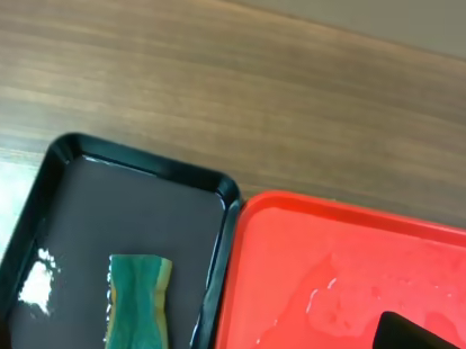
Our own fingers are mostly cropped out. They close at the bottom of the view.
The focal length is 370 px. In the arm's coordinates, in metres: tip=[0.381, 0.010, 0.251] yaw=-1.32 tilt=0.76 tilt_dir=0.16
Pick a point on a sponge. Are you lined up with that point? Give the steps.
Sponge: at (139, 306)
Spot straight below the gripper: (167, 322)
Gap right in the picture ≈ -0.026 m
Gap up in the picture ≈ 0.013 m
Picture right, in the arm's axes = (cos(yaw), sin(yaw)) = (cos(-1.32), sin(-1.32)) = (0.248, -0.969)
Picture up, in the arm's axes = (-sin(yaw), cos(yaw)) = (0.969, 0.248)
Move = gap right × picture right + gap up × picture up = -0.026 × (0.248, -0.969) + 0.013 × (0.969, 0.248) = (0.006, 0.028) m
Target = tip + move = (0.381, 0.010) + (0.006, 0.028) = (0.387, 0.038) m
Distance to move = √(0.006² + 0.028²) = 0.029 m
Lined up (within 0.02 m)? 0.029 ≥ 0.02, so no
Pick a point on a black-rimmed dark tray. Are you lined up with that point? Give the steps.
Black-rimmed dark tray: at (57, 259)
Spot straight below the gripper: (167, 322)
Gap right in the picture ≈ -0.106 m
Gap up in the picture ≈ 0.056 m
Picture right, in the arm's axes = (cos(yaw), sin(yaw)) = (cos(-1.32), sin(-1.32)) = (0.248, -0.969)
Picture up, in the arm's axes = (-sin(yaw), cos(yaw)) = (0.969, 0.248)
Move = gap right × picture right + gap up × picture up = -0.106 × (0.248, -0.969) + 0.056 × (0.969, 0.248) = (0.028, 0.117) m
Target = tip + move = (0.381, 0.010) + (0.028, 0.117) = (0.409, 0.127) m
Distance to move = √(0.028² + 0.117²) = 0.120 m
Lined up (within 0.02 m)? 0.120 ≥ 0.02, so no
